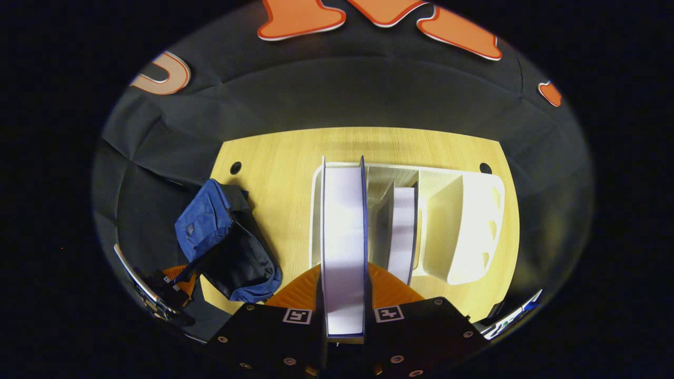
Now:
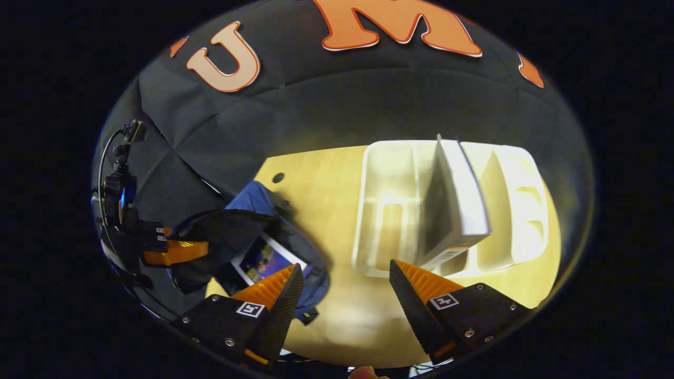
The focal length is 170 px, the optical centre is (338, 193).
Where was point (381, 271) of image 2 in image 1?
hidden
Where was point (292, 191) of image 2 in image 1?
[250, 182]
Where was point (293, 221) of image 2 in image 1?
[252, 216]
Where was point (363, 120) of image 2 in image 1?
[318, 108]
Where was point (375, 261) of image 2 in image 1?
hidden
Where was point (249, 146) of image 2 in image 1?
[203, 136]
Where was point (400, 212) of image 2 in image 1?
hidden
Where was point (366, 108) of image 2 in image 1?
[321, 97]
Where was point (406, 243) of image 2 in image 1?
hidden
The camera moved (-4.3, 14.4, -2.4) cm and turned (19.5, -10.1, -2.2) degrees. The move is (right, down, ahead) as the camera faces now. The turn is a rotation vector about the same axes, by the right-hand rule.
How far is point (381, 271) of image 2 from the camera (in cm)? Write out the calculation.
Same point in image 1: hidden, so can't triangulate
Depth: about 31.4 cm
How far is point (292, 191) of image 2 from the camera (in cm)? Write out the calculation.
Same point in image 1: (250, 182)
Lens distortion: too large to triangulate
Depth: about 54.6 cm
